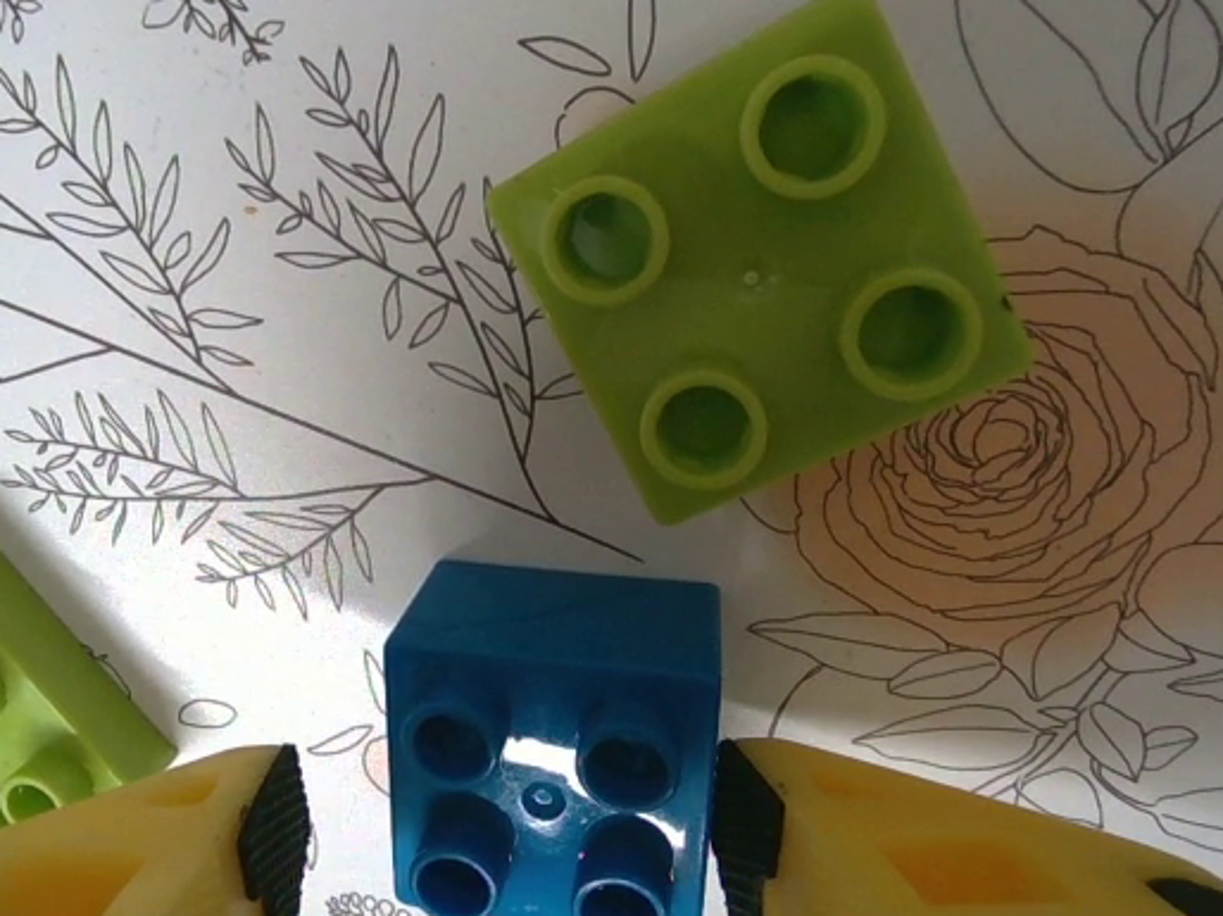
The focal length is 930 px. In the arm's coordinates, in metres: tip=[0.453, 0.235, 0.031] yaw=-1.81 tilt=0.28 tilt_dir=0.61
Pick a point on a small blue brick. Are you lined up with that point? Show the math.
Small blue brick: pixel (553, 695)
Going straight down, the gripper lands at: (511, 786)
Offset right in the image ≈ 0.005 m
Offset up in the image ≈ 0.014 m
Image right, in the arm's axes = (cos(yaw), sin(yaw)) = (cos(-1.81), sin(-1.81)) = (-0.237, -0.972)
Image up, in the arm's axes = (-sin(yaw), cos(yaw)) = (0.972, -0.237)
Move = offset right · image right + offset up · image up = 0.005 · (-0.237, -0.972) + 0.014 · (0.972, -0.237) = (0.012, -0.008) m
Goal = tip + move = (0.453, 0.235) + (0.012, -0.008) = (0.465, 0.227) m
Length of the move = √(0.012² + (-0.008)²) = 0.014 m
Lined up (within 0.02 m)? 0.014 < 0.02, so yes
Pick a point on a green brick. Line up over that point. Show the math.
Green brick: pixel (755, 255)
Going straight down, the gripper lands at: (511, 786)
Offset right in the image ≈ 0.020 m
Offset up in the image ≈ 0.053 m
Image right, in the arm's axes = (cos(yaw), sin(yaw)) = (cos(-1.81), sin(-1.81)) = (-0.237, -0.972)
Image up, in the arm's axes = (-sin(yaw), cos(yaw)) = (0.972, -0.237)
Move = offset right · image right + offset up · image up = 0.020 · (-0.237, -0.972) + 0.053 · (0.972, -0.237) = (0.047, -0.032) m
Goal = tip + move = (0.453, 0.235) + (0.047, -0.032) = (0.500, 0.203) m
Length of the move = √(0.047² + (-0.032)²) = 0.057 m
Lined up before the move (within 0.02 m)? 0.057 ≥ 0.02, so no
